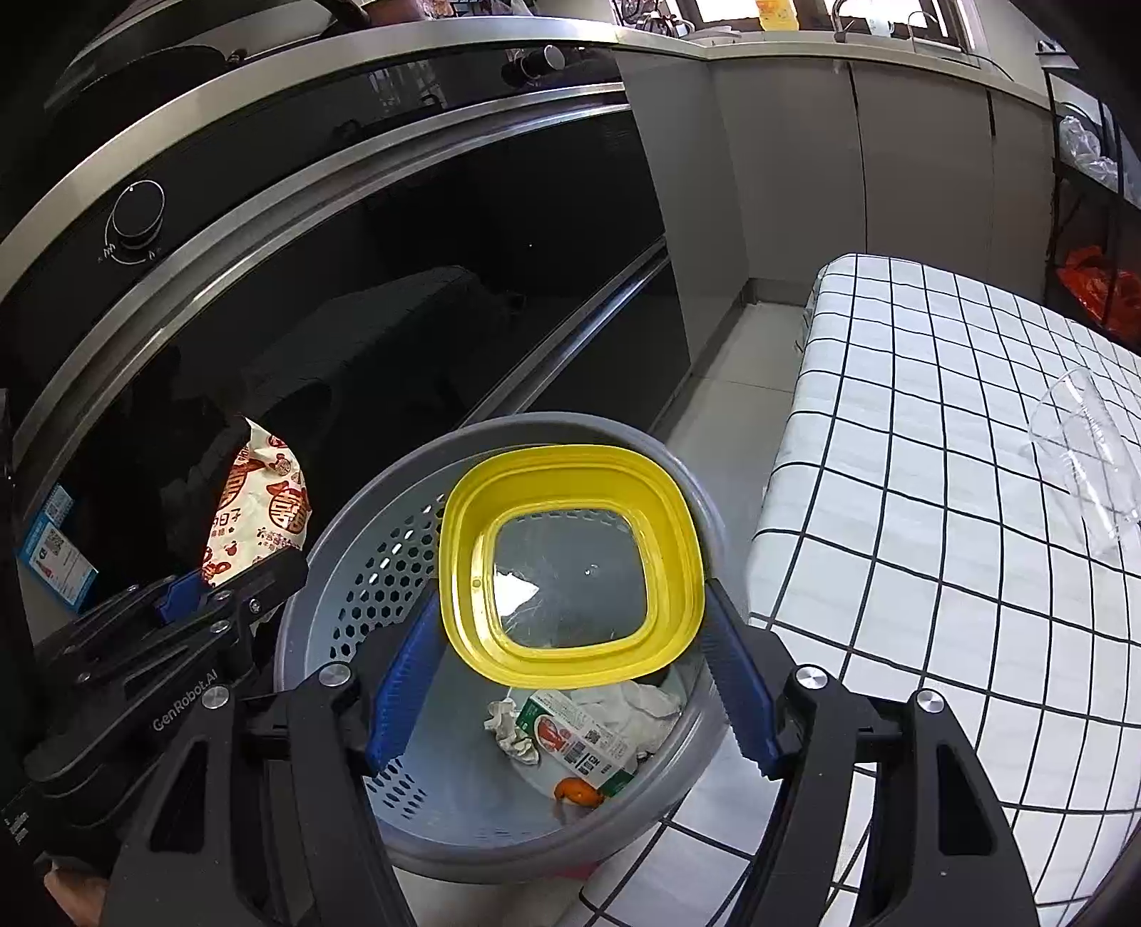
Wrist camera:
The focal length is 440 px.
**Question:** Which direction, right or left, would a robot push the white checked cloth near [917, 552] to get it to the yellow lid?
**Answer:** left

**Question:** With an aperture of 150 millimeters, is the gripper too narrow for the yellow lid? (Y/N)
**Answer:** N

